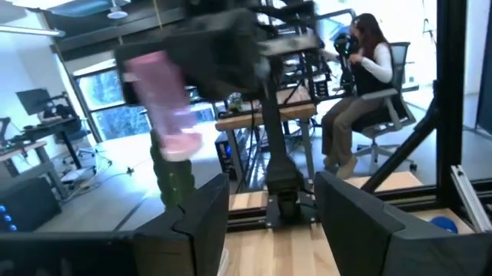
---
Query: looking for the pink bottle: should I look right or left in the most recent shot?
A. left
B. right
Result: A
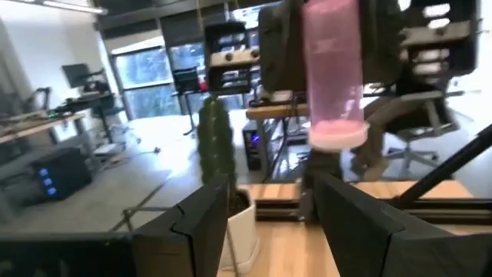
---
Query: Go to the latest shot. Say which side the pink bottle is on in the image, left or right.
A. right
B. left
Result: A
